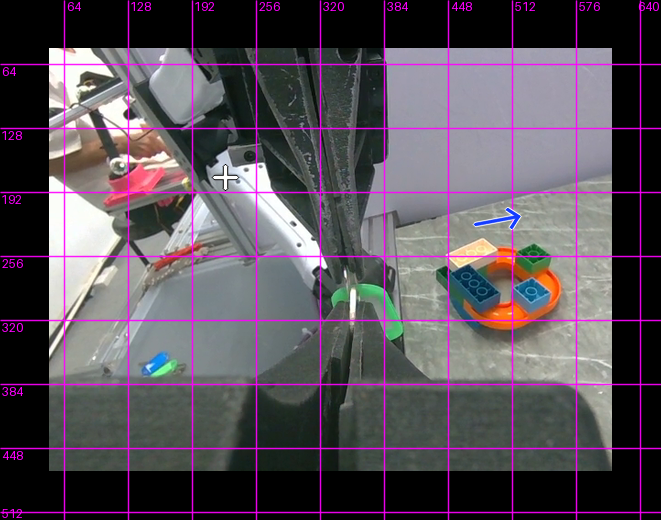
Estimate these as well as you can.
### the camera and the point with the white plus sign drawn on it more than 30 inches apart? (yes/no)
No.

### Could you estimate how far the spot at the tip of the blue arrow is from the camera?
25.0 inches, roughly.

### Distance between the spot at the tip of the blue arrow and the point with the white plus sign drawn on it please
That's roughly 18.2 inches.

